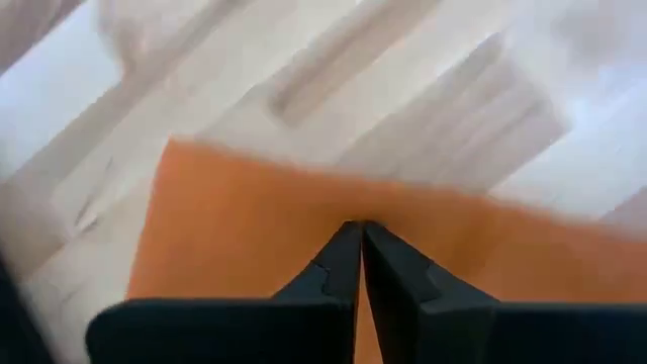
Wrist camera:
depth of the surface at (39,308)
13.8 centimeters
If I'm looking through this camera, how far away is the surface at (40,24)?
14.5 centimeters
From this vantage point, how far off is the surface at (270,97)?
13.3 centimeters
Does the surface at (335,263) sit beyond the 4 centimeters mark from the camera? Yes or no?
yes
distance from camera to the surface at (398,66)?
12.8 centimeters
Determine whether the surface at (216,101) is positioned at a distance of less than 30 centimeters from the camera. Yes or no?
yes
